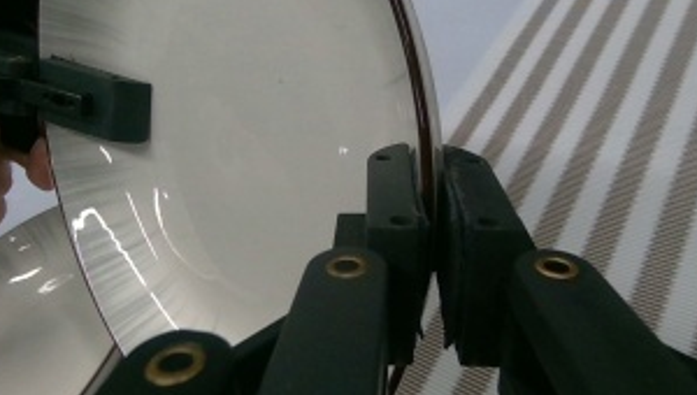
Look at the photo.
Please tell me the depth of the plate at <240, 73> as seen from the camera. Round it. Answer: The depth is 17 cm.
distance point <333, 89> and the plate at <240, 73>
Round it. Answer: I get 4 cm.
From the camera's point of view, which is nearer: point <537, 261> or point <558, 226>? Answer: The nearer one is point <537, 261>.
Need the farther of point <465, 1> and point <365, 242> from the camera. Answer: Point <465, 1> sits farther back.
Which is closer: point <333, 89>, point <681, 154>? Answer: Point <333, 89>, by the look of it.
